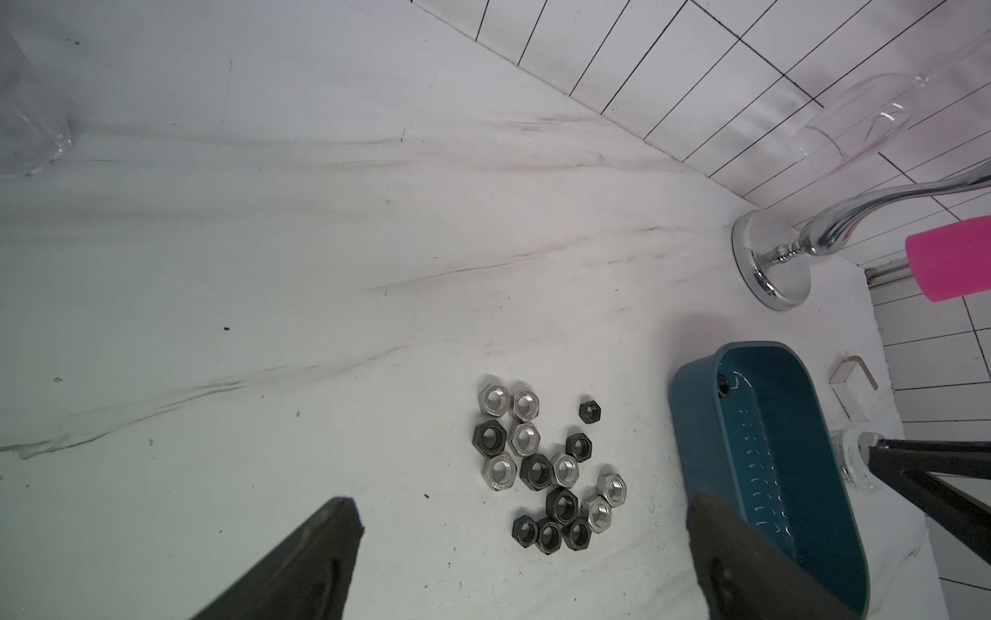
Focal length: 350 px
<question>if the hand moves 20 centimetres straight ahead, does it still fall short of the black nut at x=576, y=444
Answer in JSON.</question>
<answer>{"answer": false}</answer>
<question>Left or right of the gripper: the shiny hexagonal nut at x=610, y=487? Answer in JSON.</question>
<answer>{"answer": "right"}</answer>
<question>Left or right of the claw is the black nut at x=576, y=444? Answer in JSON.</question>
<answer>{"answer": "right"}</answer>
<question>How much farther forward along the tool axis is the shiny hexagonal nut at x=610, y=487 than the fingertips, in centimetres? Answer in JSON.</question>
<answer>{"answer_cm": 14.9}</answer>
